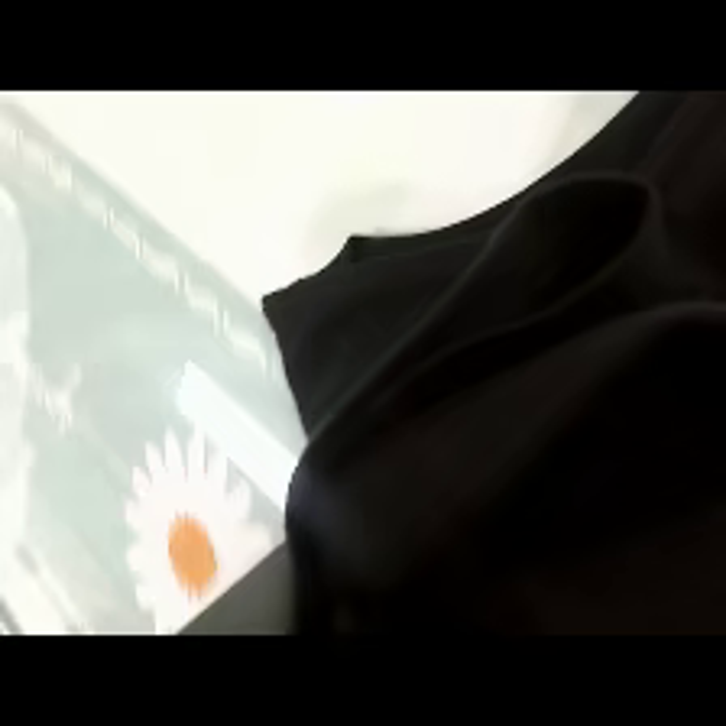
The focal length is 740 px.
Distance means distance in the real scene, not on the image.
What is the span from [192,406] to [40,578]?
0.740 ft

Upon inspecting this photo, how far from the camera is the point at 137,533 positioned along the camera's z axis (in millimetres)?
439

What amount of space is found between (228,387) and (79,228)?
0.532 ft

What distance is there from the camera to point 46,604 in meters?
0.525

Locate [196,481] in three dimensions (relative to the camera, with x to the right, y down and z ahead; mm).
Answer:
(-63, 42, 396)

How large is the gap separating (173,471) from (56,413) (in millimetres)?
128

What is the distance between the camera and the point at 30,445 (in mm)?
522

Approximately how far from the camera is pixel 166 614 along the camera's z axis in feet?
1.399

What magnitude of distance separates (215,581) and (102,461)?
11.9 centimetres

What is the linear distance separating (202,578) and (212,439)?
0.078 m

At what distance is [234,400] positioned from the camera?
1.210 feet

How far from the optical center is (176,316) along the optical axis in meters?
0.395

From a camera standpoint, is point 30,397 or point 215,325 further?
point 30,397

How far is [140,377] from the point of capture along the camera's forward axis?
0.423 meters

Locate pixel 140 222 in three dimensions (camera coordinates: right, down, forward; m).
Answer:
(-0.096, -0.100, 0.409)

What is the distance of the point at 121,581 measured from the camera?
45.8 centimetres

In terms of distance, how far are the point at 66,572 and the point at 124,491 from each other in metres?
0.101

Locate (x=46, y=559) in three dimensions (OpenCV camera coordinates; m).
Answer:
(-0.188, 0.109, 0.521)

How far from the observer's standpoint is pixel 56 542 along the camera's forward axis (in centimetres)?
50.9
